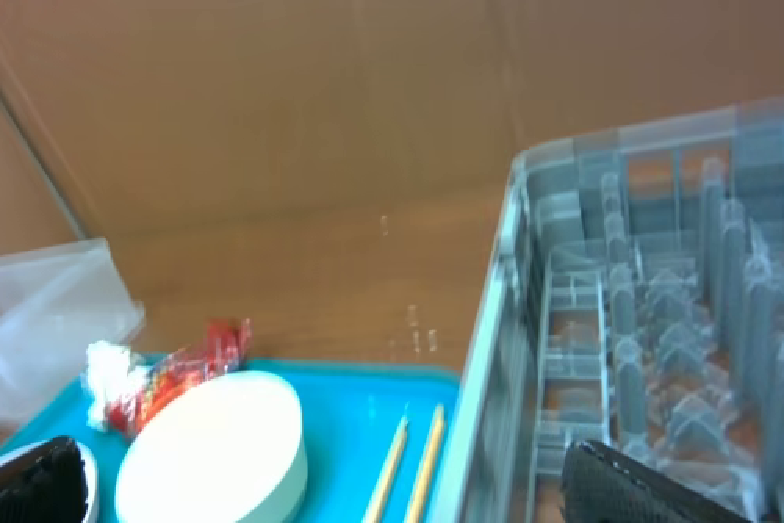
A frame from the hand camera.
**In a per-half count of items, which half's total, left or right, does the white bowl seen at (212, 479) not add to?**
right

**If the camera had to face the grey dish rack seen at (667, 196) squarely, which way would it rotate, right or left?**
right

